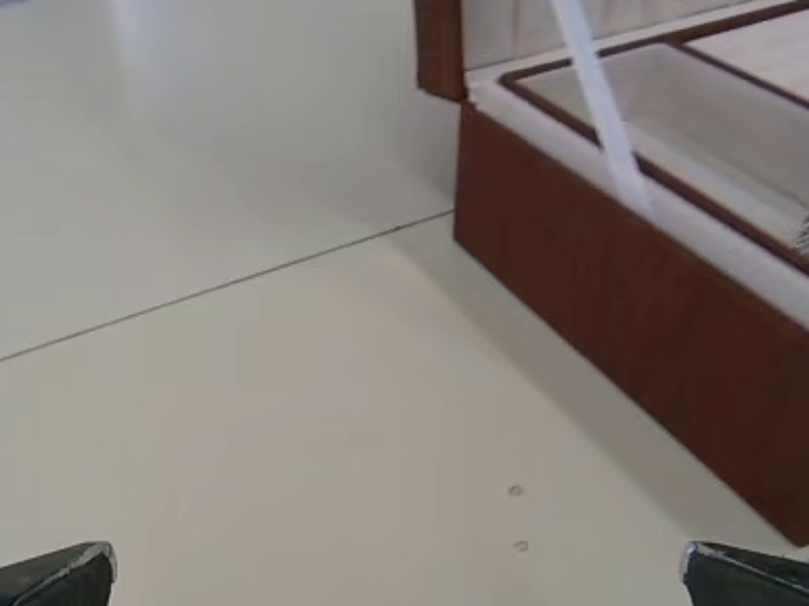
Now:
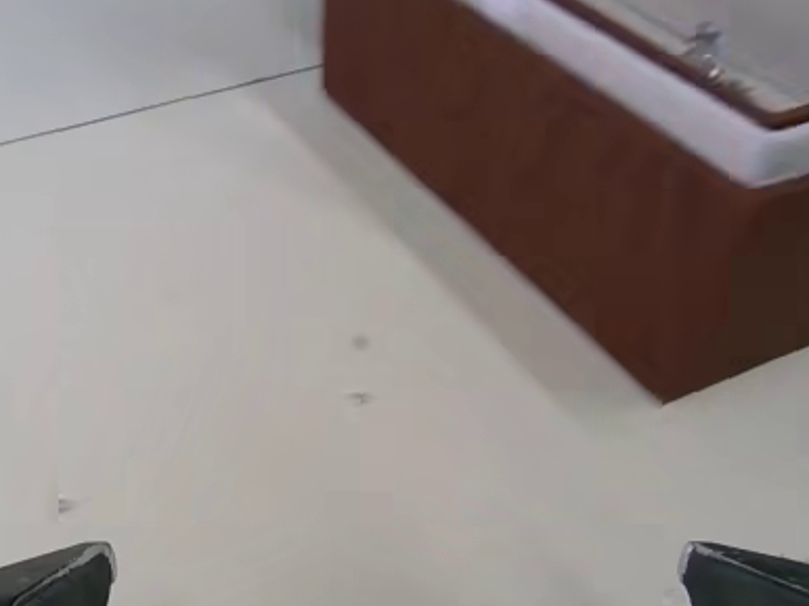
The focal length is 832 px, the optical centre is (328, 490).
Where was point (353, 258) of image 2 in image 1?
[500, 408]
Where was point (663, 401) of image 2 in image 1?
[798, 545]
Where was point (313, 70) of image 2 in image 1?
[445, 216]
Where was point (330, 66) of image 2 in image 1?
[460, 218]
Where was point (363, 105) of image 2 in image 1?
[496, 257]
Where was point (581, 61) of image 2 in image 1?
[716, 254]
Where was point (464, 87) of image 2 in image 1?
[599, 258]
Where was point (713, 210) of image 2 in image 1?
out of view
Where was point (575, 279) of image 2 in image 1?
[709, 432]
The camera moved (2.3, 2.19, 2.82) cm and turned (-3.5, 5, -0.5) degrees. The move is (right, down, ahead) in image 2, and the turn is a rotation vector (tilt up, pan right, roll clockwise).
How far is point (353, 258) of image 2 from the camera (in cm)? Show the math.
In image 1: (500, 408)
Lens distortion: small
Corrected for the turn = (500, 408) rotated by (3.5, -5, 0.5) degrees = (427, 359)
Parallax in y = 359 - 258 = 101 px
Pixels from centre = 359 - 490 = -131 px
Depth = (focal length · move down - pixels from centre · move ahead) / parallax = (832 · 2.19 - (-131) · 2.82) / 101 = (1822.08 - (-369.42)) / 101 = 2191.5 / 101 = 21.7 cm
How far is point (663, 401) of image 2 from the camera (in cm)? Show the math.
In image 1: (798, 545)
Lens distortion: small
Corrected for the turn = (798, 545) rotated by (3.5, -5, 0.5) degrees = (705, 496)
Parallax in y = 496 - 401 = 95 px
Pixels from centre = 496 - 490 = 6 px
Depth = (focal length · move down - pixels from centre · move ahead) / parallax = (832 · 2.19 - 6 · 2.82) / 95 = (1822.08 - 16.92) / 95 = 1805.16 / 95 = 19.0 cm
